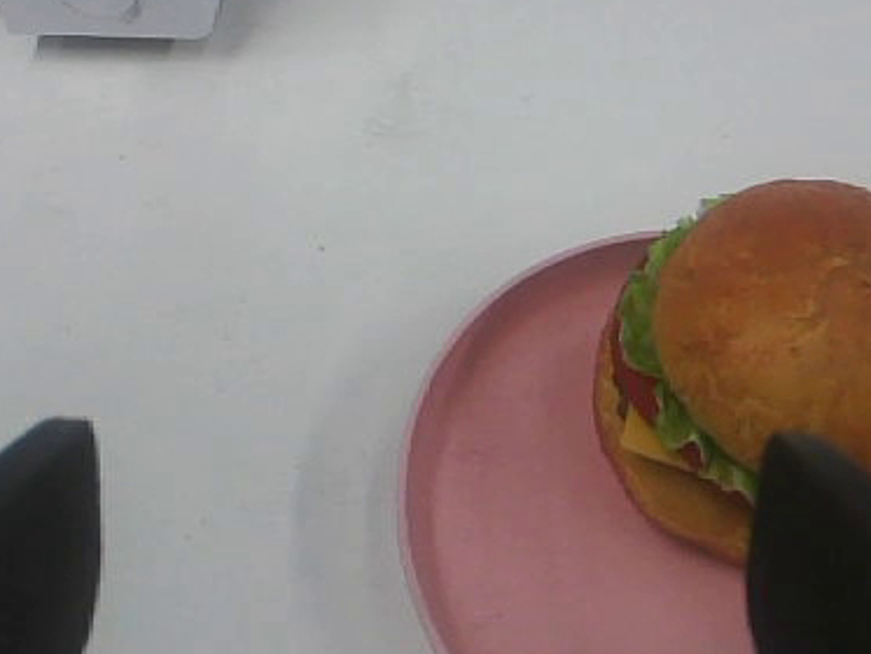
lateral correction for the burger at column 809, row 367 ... Right
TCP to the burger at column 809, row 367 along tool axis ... 171 mm
